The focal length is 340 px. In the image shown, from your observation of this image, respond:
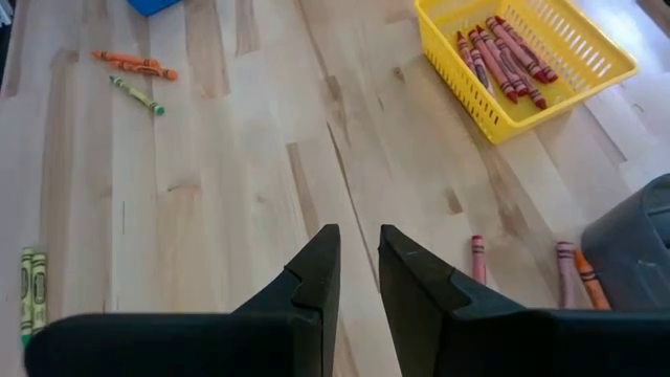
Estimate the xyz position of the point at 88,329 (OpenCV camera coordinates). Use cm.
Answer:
(-2.4, 1.4, 3.4)

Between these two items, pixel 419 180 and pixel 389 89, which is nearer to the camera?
pixel 419 180

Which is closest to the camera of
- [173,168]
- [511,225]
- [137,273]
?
[511,225]

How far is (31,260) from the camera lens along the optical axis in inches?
12.02

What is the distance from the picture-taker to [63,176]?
0.345m

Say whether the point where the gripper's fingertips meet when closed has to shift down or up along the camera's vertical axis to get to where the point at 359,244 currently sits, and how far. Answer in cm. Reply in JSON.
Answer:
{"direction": "down", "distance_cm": 3.0}

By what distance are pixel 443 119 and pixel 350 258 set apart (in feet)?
0.508

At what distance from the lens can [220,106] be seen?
1.165ft

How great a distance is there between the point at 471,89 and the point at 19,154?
462 millimetres

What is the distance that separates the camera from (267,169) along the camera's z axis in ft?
1.050

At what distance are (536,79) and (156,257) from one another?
38.2 cm

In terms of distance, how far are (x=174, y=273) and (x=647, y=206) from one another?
34.8 centimetres

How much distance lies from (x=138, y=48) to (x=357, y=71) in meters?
0.267

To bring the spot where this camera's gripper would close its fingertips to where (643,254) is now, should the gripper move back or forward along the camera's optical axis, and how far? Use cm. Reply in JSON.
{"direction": "forward", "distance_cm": 8.7}

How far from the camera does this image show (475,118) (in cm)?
30.4

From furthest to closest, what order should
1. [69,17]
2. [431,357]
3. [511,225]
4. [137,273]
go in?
[69,17] > [137,273] > [511,225] > [431,357]

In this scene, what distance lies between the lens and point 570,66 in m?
0.298

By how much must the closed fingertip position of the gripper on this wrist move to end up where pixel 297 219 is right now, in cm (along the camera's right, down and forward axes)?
(-4.1, 1.1, 18.8)

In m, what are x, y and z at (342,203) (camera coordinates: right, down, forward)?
(0.009, 0.015, 0.298)

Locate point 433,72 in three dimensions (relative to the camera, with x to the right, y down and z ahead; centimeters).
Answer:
(10.1, -11.3, 33.9)

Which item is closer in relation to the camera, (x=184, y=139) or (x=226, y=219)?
(x=226, y=219)

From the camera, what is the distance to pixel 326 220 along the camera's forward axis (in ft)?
0.965

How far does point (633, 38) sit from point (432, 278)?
405 mm

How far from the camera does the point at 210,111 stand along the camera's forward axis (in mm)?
354

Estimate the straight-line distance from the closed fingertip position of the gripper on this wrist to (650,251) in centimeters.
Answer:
18.8

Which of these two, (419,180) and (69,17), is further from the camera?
(69,17)

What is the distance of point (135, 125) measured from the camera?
0.359m
